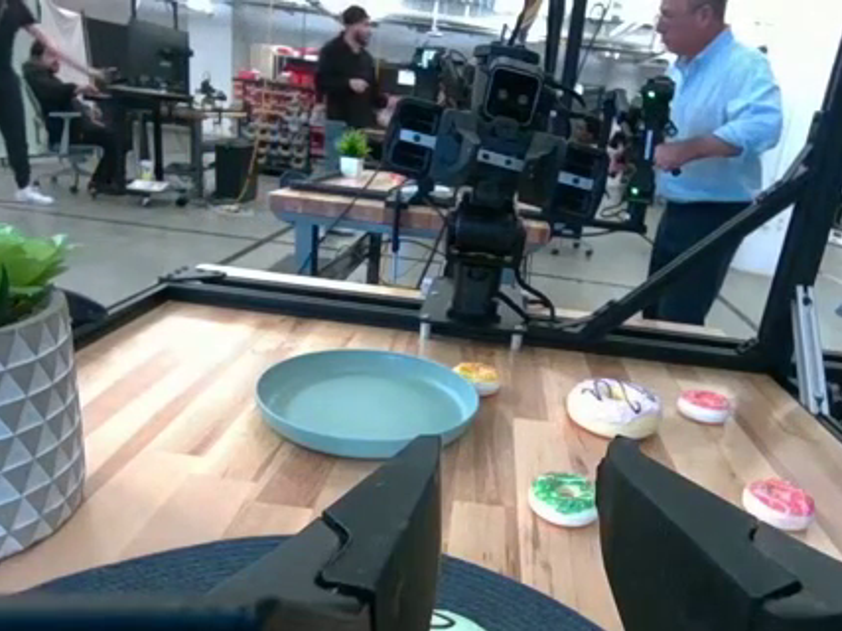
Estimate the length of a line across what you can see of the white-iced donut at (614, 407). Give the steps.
Real span ≈ 8.5 cm
Edges: (566, 405), (660, 411)
Span in pixels = sqrt((660 - 566)^2 + (411 - 405)^2) = 94 px
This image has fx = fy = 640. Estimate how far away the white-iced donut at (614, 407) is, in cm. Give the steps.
Depth = focal length * real span / span in pixels = 640 * 8.5 / 94 = 57.9 cm
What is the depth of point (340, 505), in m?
0.078
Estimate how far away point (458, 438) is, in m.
0.533
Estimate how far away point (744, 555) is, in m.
0.067
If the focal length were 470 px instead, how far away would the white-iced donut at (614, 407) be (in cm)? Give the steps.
Depth = focal length * real span / span in pixels = 470 * 8.5 / 94 = 42.5 cm
